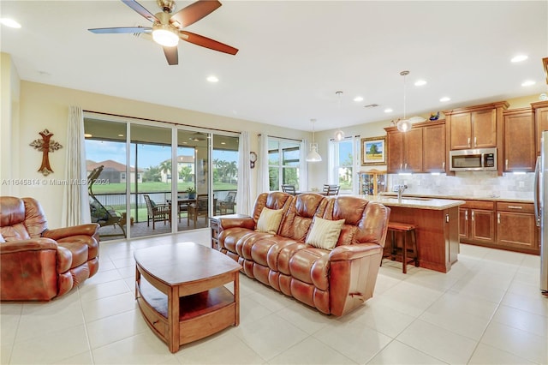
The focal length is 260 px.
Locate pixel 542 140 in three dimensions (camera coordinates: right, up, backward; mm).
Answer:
(3038, 470, -2904)

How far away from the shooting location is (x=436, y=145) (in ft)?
18.2

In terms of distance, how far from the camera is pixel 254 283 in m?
3.13

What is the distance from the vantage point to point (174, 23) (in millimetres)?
2174

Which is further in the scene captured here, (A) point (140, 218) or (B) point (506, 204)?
(A) point (140, 218)

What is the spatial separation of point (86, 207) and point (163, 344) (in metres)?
3.73

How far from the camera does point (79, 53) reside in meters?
3.24

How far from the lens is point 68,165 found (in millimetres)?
4469

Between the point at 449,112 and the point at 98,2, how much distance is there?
5913 mm

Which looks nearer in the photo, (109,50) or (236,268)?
(236,268)

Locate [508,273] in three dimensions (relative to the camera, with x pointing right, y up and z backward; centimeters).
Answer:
(313, -122, -343)

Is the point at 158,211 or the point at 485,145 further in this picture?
the point at 158,211

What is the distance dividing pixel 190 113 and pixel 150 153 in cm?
130

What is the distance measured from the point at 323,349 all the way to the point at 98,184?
500 centimetres

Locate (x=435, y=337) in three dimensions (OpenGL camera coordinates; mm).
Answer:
(1300, -1245, -2066)

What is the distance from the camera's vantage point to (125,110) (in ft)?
16.8

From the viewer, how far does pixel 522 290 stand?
290 centimetres

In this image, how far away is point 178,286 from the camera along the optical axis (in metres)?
1.88

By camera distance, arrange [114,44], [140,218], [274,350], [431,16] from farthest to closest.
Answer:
[140,218]
[114,44]
[431,16]
[274,350]

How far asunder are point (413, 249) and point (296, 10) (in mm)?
3455

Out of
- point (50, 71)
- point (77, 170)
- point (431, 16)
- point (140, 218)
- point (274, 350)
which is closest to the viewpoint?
point (274, 350)

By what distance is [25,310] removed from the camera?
2.46m

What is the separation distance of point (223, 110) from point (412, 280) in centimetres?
495
